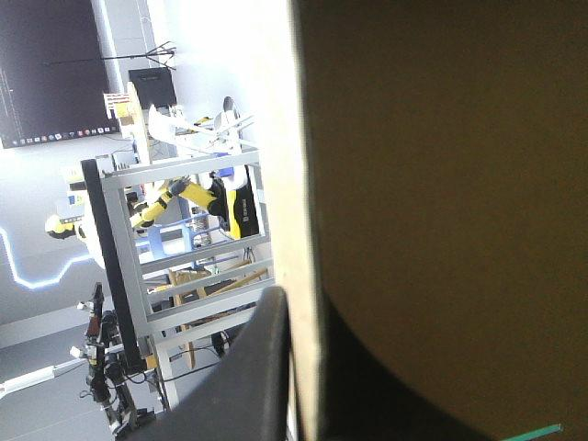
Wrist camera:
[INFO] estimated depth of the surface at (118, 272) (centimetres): 205
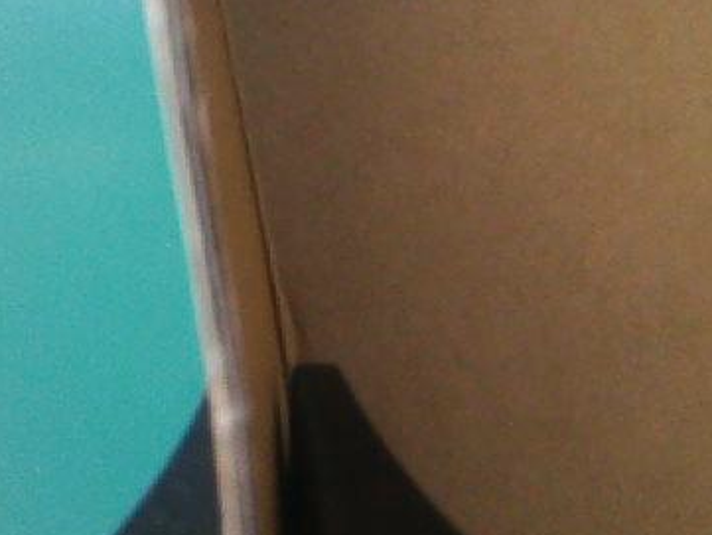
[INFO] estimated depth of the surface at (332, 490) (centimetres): 9
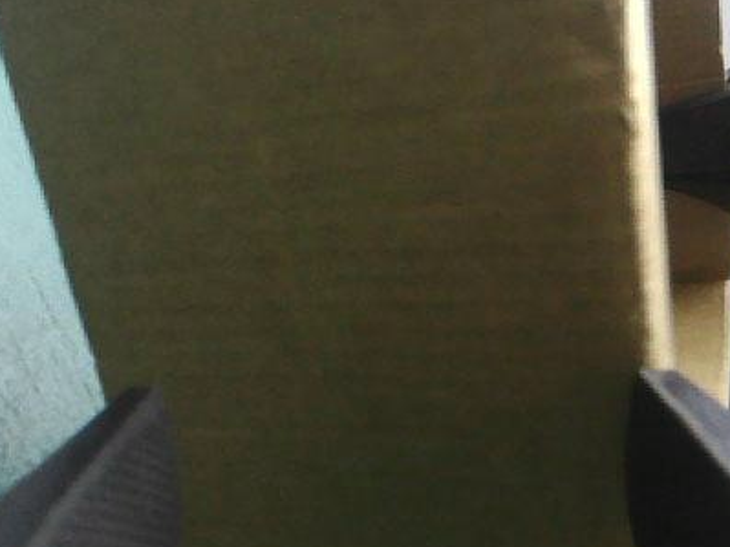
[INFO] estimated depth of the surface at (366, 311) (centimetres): 12
